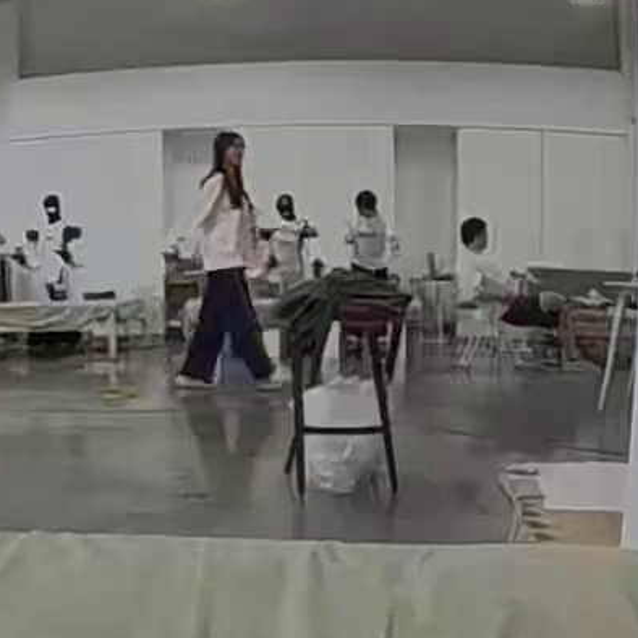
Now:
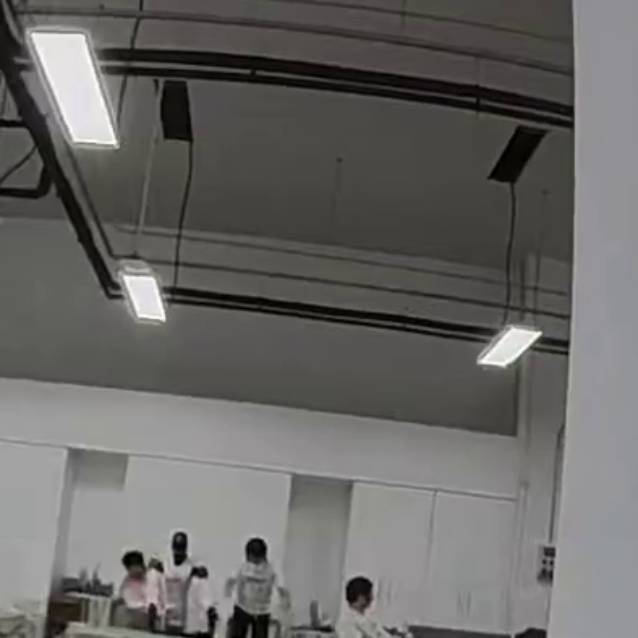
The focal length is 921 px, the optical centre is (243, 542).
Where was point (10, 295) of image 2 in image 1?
out of view
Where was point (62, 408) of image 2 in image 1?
[149, 93]
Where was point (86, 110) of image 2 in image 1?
out of view
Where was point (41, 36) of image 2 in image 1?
out of view
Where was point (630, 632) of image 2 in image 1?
out of view
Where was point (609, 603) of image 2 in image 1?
out of view
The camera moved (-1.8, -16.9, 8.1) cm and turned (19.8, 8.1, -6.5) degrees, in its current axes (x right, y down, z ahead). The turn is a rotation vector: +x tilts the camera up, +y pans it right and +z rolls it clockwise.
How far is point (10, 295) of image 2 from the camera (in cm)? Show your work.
In image 1: out of view, so can't triangulate
Estimated depth ≈ 845.9 cm
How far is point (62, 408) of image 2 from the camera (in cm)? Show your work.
In image 1: (149, 93)
Lens distortion: too large to triangulate
Estimated depth ≈ 828.0 cm
